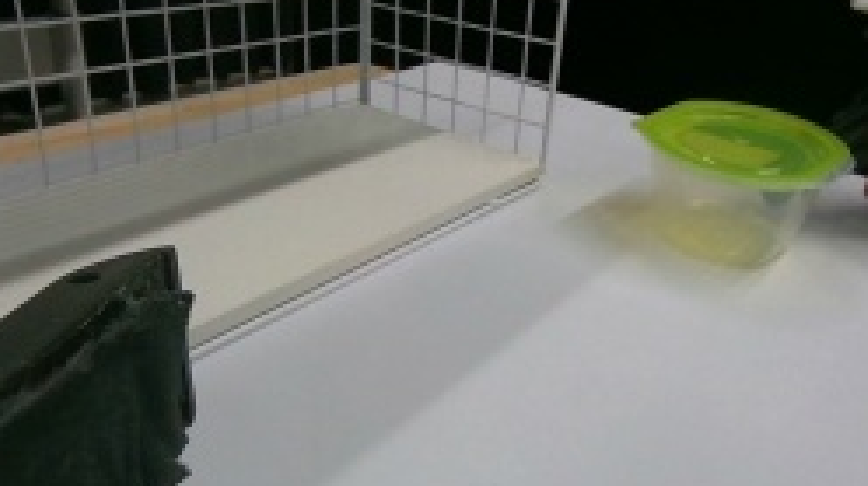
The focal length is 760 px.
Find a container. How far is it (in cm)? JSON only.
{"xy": [747, 159], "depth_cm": 41.3}
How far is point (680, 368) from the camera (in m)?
0.325
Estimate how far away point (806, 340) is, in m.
0.356
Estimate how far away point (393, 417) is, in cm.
27.9
